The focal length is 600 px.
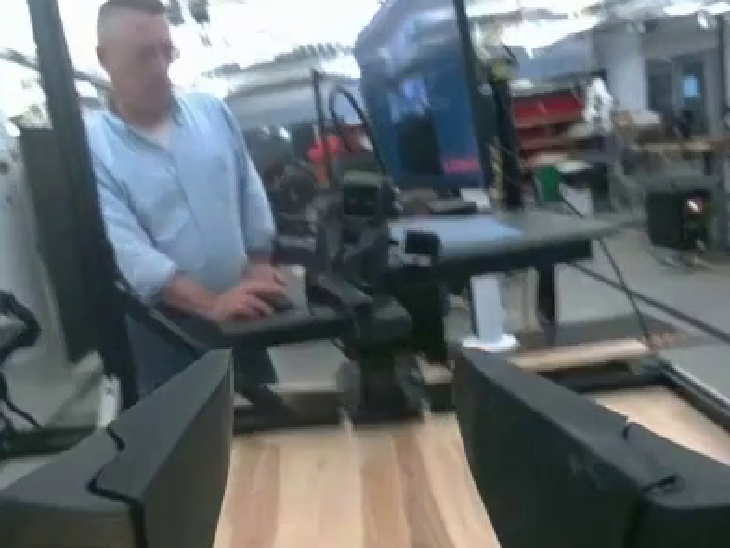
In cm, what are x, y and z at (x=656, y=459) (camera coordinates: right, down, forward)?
(3.1, 2.0, 6.9)

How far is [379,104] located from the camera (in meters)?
1.418

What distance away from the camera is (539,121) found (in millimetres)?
5565

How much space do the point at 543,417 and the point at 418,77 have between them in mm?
1234

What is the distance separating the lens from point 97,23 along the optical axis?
1161 mm

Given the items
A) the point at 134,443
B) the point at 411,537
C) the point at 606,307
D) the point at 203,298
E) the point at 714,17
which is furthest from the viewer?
the point at 714,17

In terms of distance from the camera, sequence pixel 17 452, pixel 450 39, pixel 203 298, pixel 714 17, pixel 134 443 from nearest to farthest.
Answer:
pixel 134 443 < pixel 17 452 < pixel 450 39 < pixel 203 298 < pixel 714 17

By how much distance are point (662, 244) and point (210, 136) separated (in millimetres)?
4905

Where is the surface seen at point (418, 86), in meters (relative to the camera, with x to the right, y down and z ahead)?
(0.105, -0.381, 1.246)

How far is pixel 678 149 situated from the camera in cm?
538.8

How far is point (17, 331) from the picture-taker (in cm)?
93.2

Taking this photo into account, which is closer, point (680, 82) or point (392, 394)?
point (392, 394)

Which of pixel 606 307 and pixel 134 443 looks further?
pixel 606 307

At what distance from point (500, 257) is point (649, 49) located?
4986 mm

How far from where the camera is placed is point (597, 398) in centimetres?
82.9

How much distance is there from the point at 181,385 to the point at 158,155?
1356mm

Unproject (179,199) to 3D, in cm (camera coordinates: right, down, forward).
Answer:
(-43.3, -17.3, 135.9)

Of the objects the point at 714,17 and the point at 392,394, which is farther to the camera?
the point at 714,17

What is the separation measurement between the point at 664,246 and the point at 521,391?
586.4 cm

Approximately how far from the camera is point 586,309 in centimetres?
414.4

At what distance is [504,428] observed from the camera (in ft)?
0.305

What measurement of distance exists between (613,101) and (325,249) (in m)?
5.471

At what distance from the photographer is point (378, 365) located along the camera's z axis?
0.837 m
